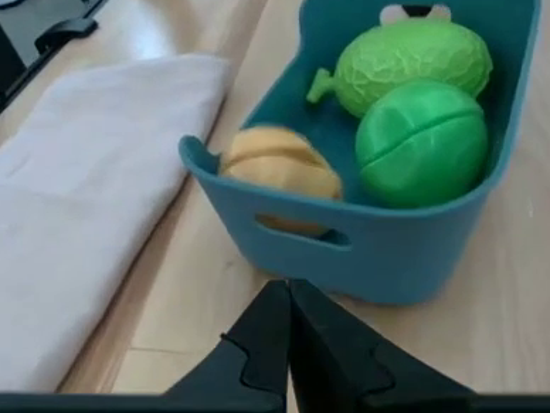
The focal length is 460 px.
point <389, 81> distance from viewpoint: 8 inches
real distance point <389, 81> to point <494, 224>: 3 inches
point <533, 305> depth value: 6 inches
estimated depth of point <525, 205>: 8 inches
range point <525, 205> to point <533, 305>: 2 inches
